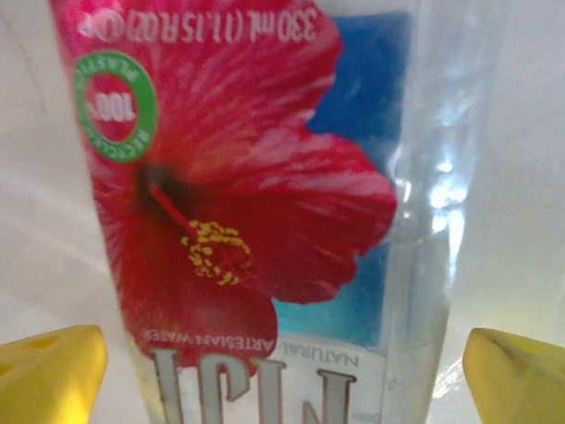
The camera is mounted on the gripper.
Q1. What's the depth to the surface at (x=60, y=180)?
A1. 12.7 cm.

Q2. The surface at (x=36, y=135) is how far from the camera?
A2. 12.3 cm.

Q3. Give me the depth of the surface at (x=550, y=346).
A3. 7.9 cm.

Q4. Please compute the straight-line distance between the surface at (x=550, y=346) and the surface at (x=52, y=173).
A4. 15.2 cm.

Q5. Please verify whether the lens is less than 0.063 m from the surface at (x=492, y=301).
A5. Nope.

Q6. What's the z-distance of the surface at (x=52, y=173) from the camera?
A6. 12.7 cm.

